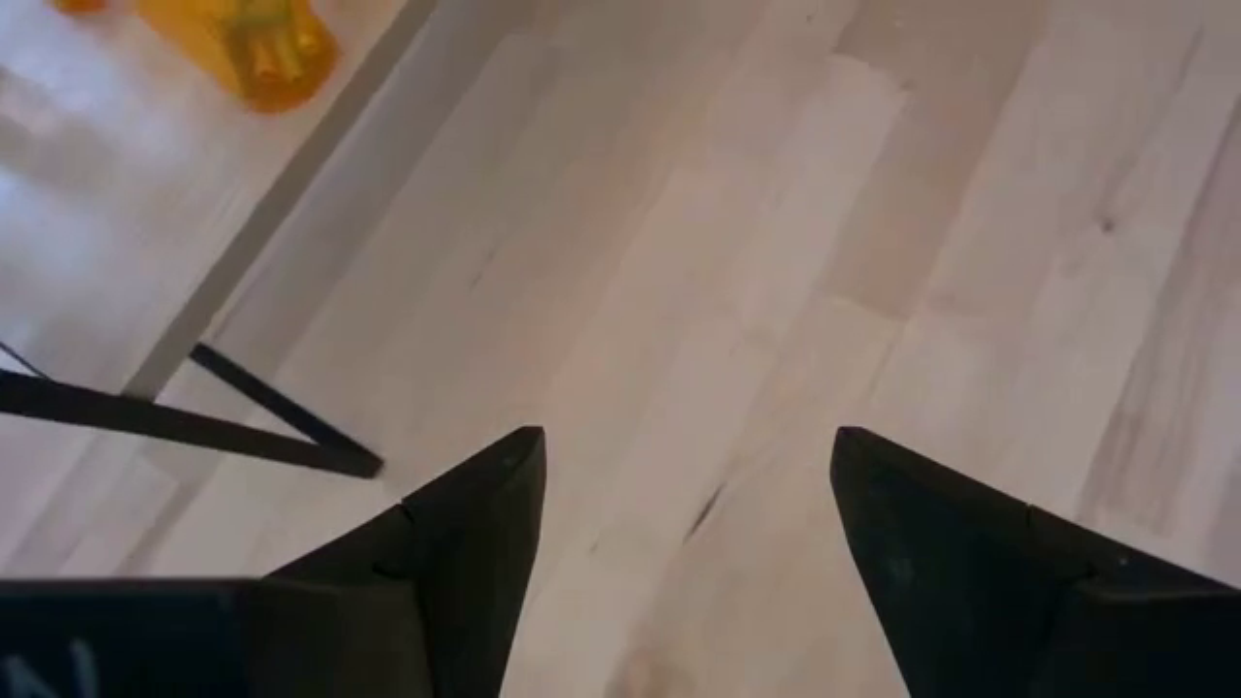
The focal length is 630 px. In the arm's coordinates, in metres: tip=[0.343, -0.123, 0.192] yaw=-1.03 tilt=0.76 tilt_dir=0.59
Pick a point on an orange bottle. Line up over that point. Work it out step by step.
Orange bottle: at (260, 41)
Going straight down, the gripper lands at: (667, 567)
Offset right in the image ≈ -0.121 m
Offset up in the image ≈ 0.136 m
Image right, in the arm's axes = (cos(yaw), sin(yaw)) = (cos(-1.03), sin(-1.03)) = (0.515, -0.857)
Image up, in the arm's axes = (-sin(yaw), cos(yaw)) = (0.857, 0.515)
Move = offset right × image right + offset up × image up = -0.121 × (0.515, -0.857) + 0.136 × (0.857, 0.515) = (0.054, 0.174) m
Target = tip + move = (0.343, -0.123) + (0.054, 0.174) = (0.397, 0.051) m
Distance to move = √(0.054² + 0.174²) = 0.182 m
Already lined up (within 0.02 m)? 0.182 ≥ 0.02, so no
